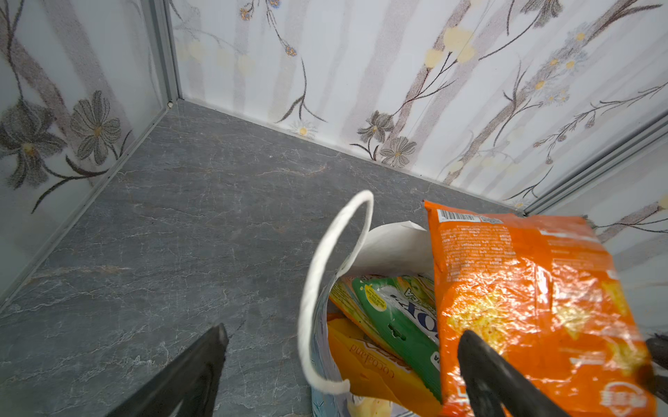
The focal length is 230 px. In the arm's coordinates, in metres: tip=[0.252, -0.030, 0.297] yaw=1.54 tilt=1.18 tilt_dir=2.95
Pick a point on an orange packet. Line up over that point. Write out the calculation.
Orange packet: at (499, 310)
Where the gripper would land: (257, 389)
Gap right in the picture: about 0.122 m
Gap up in the picture: about 0.028 m
Picture right, in the arm's axes = (cos(yaw), sin(yaw)) = (cos(1.54), sin(1.54)) = (0.031, 1.000)
Picture up, in the arm's axes = (-sin(yaw), cos(yaw)) = (-1.000, 0.031)
Move = gap right * picture right + gap up * picture up = 0.122 * (0.031, 1.000) + 0.028 * (-1.000, 0.031) = (-0.024, 0.123) m
Goal = tip + move = (0.252, -0.030) + (-0.024, 0.123) = (0.228, 0.093) m
Length of the move = sqrt((-0.024)^2 + 0.123^2) = 0.125 m
Lined up before moving (within 0.02 m)? 0.125 >= 0.02, so no
